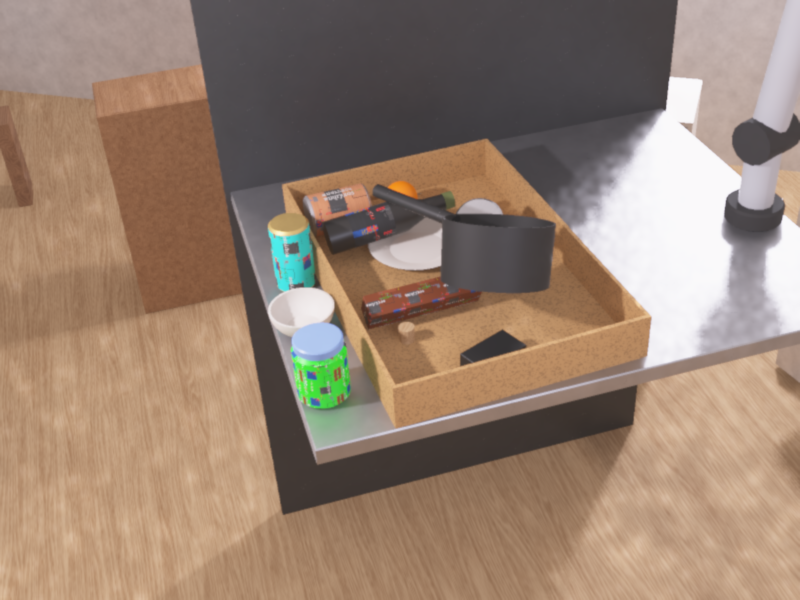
[INFO] the spot at x=212, y=553 depth: 2.48 m
[INFO] the box at x=413, y=301 depth: 1.63 m
[INFO] the spot at x=338, y=477 depth: 2.55 m
[INFO] the pot at x=487, y=247 depth: 1.50 m
[INFO] the bowl at x=300, y=309 depth: 1.69 m
[INFO] the jar at x=320, y=365 depth: 1.46 m
[INFO] distance camera to the spot at x=703, y=313: 1.64 m
[INFO] the spot at x=342, y=400 depth estimate: 1.51 m
